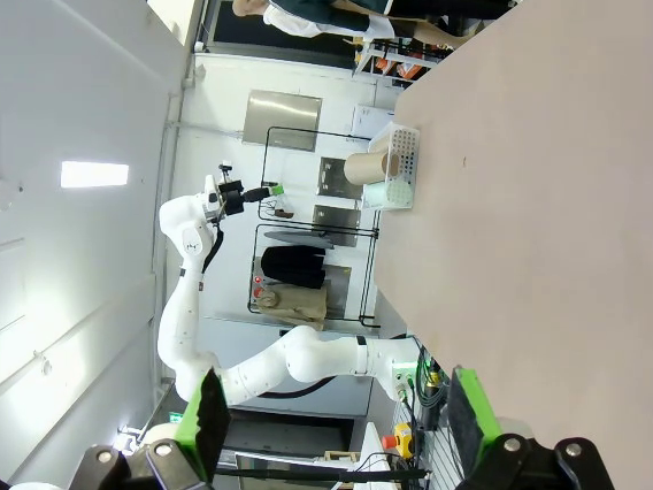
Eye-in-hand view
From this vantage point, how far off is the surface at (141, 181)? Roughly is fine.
11 feet
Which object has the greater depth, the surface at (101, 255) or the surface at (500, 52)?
the surface at (101, 255)
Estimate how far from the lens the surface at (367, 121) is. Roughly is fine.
13 feet
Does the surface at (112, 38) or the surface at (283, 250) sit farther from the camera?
the surface at (283, 250)
